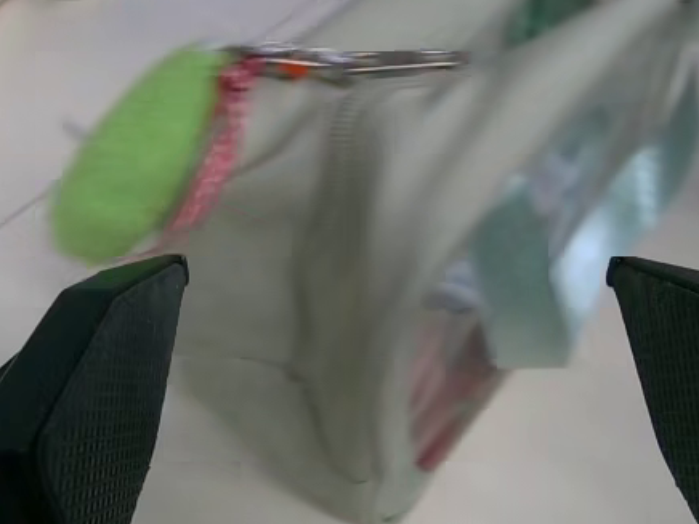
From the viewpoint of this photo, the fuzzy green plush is fourteen centimetres away.
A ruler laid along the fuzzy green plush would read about six centimetres.
